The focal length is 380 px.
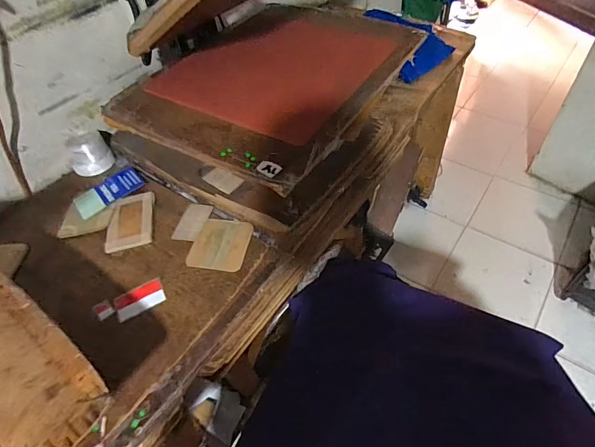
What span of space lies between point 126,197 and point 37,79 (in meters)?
0.31

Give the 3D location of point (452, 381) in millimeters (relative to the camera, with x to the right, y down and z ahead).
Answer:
(257, 260, 605)

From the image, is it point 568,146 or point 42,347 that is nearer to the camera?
point 42,347

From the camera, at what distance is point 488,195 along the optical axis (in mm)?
1874

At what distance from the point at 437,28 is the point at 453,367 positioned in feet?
3.85

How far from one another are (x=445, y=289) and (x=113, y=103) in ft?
4.51

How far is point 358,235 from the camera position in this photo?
1241mm

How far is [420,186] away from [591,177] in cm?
80.4

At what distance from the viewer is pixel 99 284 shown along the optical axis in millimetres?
707

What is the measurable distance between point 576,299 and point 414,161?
82.5 cm

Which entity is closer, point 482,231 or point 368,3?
point 368,3

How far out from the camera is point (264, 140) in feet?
2.13

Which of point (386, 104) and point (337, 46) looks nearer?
point (337, 46)

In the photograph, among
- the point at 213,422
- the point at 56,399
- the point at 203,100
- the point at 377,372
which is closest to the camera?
the point at 56,399

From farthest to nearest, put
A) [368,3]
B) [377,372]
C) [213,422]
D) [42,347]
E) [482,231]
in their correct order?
[482,231], [368,3], [213,422], [377,372], [42,347]

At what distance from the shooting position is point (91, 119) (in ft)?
3.16

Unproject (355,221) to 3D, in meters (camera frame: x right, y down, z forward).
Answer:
(0.172, -0.005, 1.077)

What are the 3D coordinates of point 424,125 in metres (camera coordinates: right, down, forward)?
(0.543, -0.418, 1.564)

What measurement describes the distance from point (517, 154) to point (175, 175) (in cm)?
197.4

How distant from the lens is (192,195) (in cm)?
85.3

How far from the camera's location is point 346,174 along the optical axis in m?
0.83

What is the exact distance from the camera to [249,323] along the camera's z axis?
697mm

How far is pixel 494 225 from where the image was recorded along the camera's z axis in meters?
1.75
